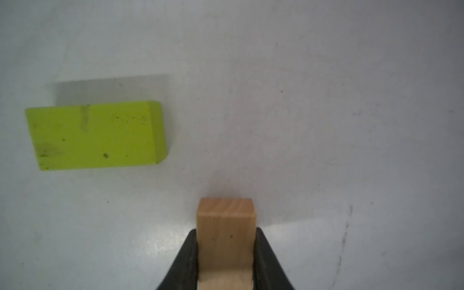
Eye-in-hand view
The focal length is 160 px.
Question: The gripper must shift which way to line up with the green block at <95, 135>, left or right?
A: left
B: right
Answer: A

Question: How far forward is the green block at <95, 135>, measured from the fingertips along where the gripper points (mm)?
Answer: 8 mm

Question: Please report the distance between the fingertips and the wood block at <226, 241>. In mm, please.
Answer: 17 mm

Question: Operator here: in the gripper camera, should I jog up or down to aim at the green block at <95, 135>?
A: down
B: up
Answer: B

